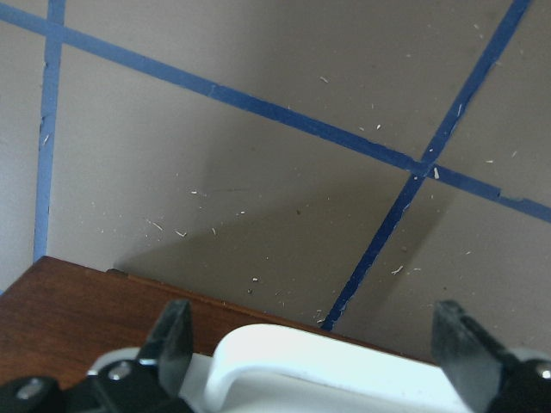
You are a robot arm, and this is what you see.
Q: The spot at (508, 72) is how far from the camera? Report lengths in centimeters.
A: About 22.5 centimeters.
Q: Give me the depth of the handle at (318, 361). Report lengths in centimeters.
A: About 19.8 centimeters.
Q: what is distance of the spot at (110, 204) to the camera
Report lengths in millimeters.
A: About 293 millimeters.
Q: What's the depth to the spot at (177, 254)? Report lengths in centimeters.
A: About 30.9 centimeters.
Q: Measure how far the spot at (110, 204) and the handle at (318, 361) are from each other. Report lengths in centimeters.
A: About 18.8 centimeters.
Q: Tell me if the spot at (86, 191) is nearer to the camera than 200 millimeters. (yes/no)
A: No.
